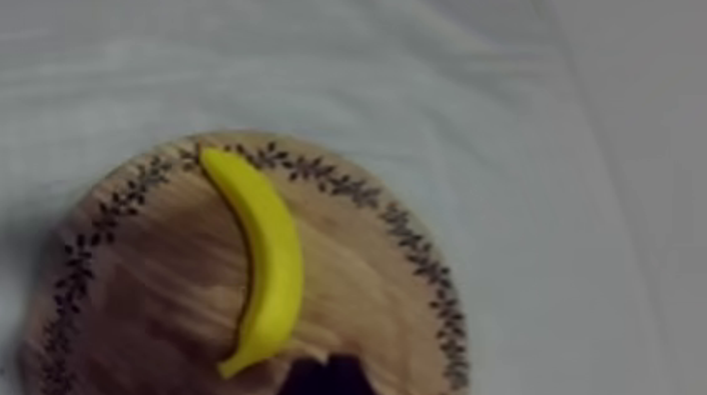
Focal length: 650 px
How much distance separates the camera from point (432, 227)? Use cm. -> 49.3 centimetres.
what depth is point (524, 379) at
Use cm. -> 48.7 centimetres.
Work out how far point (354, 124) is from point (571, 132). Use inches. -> 8.8 inches.
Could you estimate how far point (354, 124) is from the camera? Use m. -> 0.493 metres.
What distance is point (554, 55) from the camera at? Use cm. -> 60.8 centimetres.
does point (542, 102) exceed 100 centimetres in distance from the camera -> Nope.
